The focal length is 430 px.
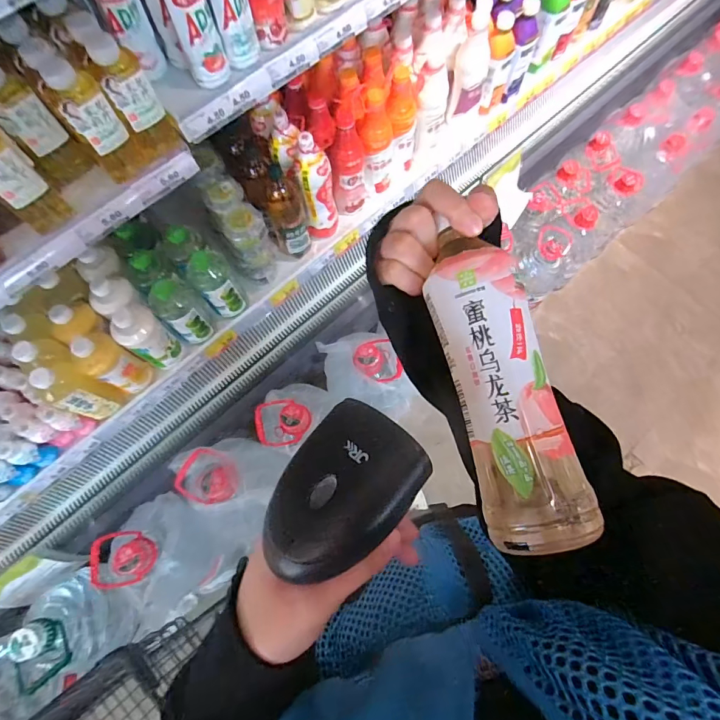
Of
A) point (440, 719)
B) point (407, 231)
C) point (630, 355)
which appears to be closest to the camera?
point (440, 719)

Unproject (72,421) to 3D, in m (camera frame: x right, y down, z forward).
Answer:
(-0.663, 0.142, 0.989)

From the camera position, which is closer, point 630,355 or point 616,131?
point 616,131

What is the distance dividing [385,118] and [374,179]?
0.557ft

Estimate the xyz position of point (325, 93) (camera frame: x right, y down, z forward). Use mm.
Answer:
(-83, -648, 1042)

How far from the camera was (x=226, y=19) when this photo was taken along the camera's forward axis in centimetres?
70.2

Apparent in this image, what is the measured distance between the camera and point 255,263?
1117 millimetres

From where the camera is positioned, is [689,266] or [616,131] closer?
[616,131]

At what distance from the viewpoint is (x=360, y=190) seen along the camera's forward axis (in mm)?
1199

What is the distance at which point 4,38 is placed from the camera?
0.638 m

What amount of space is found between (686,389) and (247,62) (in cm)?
173.9

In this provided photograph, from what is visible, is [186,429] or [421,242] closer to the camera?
[421,242]

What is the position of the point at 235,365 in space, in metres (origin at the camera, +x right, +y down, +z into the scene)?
(-0.342, 0.014, 1.180)

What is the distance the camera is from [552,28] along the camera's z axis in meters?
1.284

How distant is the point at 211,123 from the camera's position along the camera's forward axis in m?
0.778

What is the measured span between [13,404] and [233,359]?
48.7 centimetres

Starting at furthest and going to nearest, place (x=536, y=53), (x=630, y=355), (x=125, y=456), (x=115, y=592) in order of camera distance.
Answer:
(x=630, y=355)
(x=536, y=53)
(x=125, y=456)
(x=115, y=592)

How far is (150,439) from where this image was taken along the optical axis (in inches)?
44.30

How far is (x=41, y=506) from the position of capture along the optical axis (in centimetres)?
103.5

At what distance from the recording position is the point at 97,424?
1054 millimetres

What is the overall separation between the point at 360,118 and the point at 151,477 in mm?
1074

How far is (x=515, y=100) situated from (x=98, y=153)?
1236mm

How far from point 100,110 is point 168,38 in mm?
213
